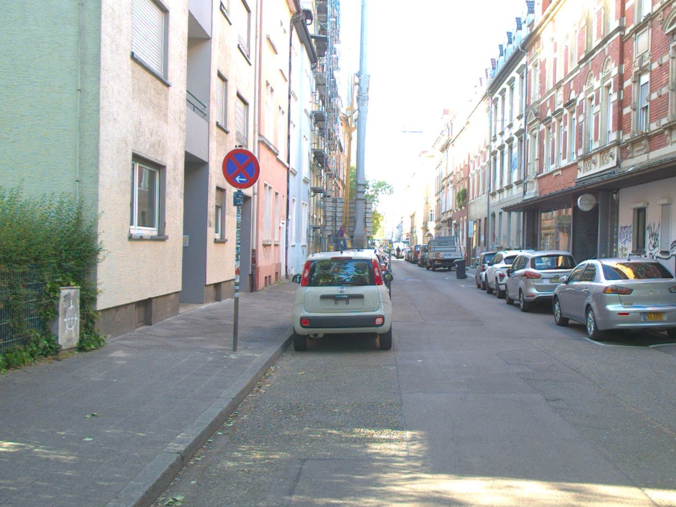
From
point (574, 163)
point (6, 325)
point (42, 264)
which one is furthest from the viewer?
point (574, 163)

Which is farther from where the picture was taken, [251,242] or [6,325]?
[251,242]

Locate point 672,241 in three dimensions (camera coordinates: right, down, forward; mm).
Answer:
(9024, -301, 18887)

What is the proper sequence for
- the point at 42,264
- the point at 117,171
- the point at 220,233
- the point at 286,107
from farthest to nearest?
the point at 286,107 → the point at 220,233 → the point at 117,171 → the point at 42,264

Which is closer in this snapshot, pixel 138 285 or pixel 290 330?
pixel 138 285

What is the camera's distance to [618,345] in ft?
40.8

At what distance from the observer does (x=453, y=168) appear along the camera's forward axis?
74484 mm

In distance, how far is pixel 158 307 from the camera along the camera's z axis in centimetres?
1346

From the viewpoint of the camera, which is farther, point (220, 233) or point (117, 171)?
point (220, 233)

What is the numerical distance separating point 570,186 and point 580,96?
4.68 m

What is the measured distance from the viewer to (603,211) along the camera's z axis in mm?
23746

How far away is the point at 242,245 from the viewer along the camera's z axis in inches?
920

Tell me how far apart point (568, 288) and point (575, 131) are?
14.9m

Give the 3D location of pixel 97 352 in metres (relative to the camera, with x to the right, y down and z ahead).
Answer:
(-3.23, 1.27, 9.89)

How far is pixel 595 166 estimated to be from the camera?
25496 millimetres

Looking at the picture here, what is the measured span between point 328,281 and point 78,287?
12.2 feet

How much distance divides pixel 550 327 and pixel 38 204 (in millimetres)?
10177

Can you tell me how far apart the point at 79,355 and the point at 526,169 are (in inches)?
1260

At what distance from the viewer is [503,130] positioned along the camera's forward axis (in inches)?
1766

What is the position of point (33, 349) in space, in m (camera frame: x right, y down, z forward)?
(-3.55, 1.08, 8.61)

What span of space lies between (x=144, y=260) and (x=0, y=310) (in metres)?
4.46

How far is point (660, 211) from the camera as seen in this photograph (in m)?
19.8

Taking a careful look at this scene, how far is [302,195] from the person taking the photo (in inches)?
1464
